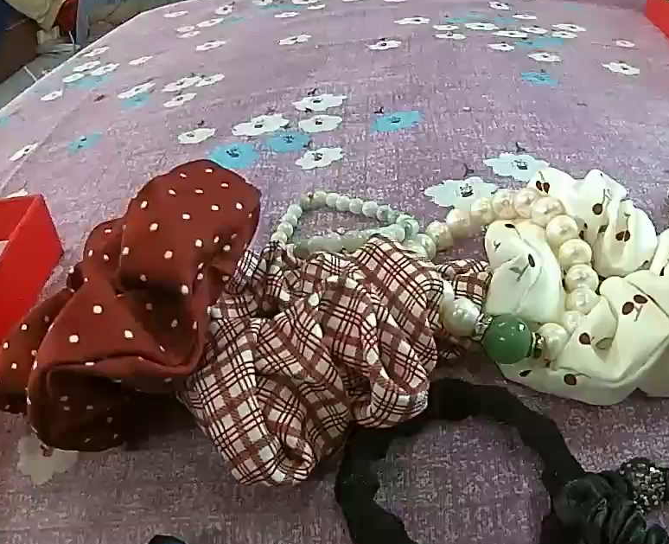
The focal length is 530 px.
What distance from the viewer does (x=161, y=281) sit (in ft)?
0.35

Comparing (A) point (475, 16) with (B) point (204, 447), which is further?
(A) point (475, 16)

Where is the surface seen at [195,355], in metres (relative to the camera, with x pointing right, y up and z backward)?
(-0.030, -0.017, -0.109)

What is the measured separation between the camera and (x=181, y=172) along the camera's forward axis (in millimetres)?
127

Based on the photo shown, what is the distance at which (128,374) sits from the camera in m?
0.10

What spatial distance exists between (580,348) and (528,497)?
3.8 cm

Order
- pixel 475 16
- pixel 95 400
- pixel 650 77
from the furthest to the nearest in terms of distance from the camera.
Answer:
pixel 475 16
pixel 650 77
pixel 95 400

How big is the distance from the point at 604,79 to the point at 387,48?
145mm

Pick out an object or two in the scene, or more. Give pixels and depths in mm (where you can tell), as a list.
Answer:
- red dotted scrunchie [140,303]: 106 mm
- pearl strand [553,243]
- white scrunchie [616,303]: 119 mm
- purple bedspread [427,68]: 311 mm
- green bead [505,340]: 123 mm
- black hair tie [453,493]

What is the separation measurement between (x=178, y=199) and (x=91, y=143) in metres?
0.22

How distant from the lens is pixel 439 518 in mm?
108

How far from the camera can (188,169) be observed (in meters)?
0.13

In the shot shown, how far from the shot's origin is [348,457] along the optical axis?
11.6 centimetres

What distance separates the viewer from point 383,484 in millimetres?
116

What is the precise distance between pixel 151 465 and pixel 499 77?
0.909ft

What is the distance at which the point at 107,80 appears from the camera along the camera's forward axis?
397mm

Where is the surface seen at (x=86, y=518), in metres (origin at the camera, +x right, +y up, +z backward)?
(-0.068, -0.060, -0.118)

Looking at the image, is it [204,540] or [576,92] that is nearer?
[204,540]
